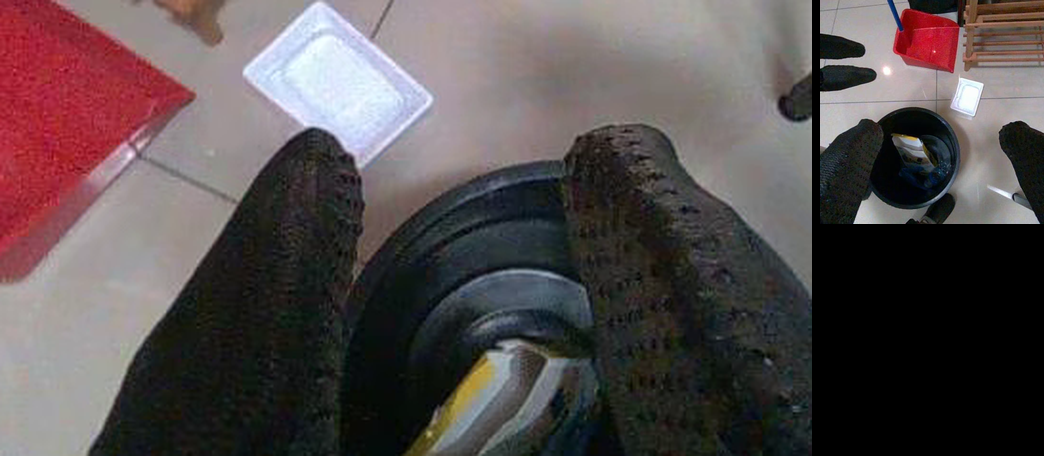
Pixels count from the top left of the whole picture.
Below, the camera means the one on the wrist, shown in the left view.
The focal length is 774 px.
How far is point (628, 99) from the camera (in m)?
0.667
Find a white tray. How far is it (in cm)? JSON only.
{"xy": [338, 78], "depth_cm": 68.6}
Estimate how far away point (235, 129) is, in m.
0.678
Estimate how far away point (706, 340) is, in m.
0.064
